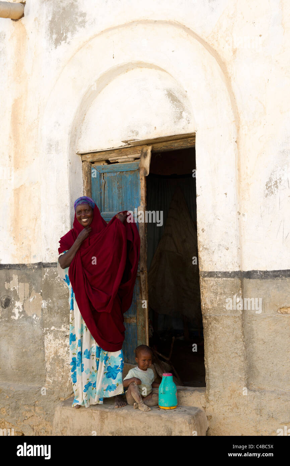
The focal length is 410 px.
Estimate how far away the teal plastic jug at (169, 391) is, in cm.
343.4
